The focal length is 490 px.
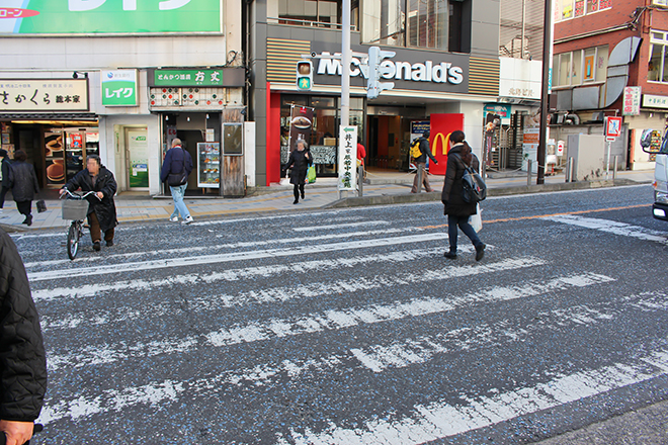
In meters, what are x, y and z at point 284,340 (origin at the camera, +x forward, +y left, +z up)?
(4.44, 0.44, -1.07)

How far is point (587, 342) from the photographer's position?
444cm

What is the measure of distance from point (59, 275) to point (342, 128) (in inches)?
357

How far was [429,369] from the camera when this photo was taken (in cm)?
390

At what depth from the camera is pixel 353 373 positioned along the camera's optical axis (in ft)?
12.5

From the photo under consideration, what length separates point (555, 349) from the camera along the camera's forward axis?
4281mm

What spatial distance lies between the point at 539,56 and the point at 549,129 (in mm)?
5474

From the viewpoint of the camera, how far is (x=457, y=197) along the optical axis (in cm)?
713

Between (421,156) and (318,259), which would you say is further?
(421,156)

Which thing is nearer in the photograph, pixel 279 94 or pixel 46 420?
pixel 46 420

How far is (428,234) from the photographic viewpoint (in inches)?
362

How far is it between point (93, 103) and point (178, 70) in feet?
10.5

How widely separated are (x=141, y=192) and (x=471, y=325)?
15776mm

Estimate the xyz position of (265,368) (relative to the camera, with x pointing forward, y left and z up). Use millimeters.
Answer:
(3891, 541, -1159)

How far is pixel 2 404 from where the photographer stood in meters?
1.86

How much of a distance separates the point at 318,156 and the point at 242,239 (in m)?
10.5

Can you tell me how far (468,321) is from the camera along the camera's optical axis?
493cm

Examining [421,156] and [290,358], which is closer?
[290,358]

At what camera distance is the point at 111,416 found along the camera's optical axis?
10.6 feet

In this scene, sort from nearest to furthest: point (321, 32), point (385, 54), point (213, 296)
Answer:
point (213, 296)
point (385, 54)
point (321, 32)

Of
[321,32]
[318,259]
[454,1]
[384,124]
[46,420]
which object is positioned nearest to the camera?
[46,420]

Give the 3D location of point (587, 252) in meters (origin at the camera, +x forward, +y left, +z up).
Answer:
(7.72, -3.99, -0.47)

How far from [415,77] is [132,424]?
1868 centimetres
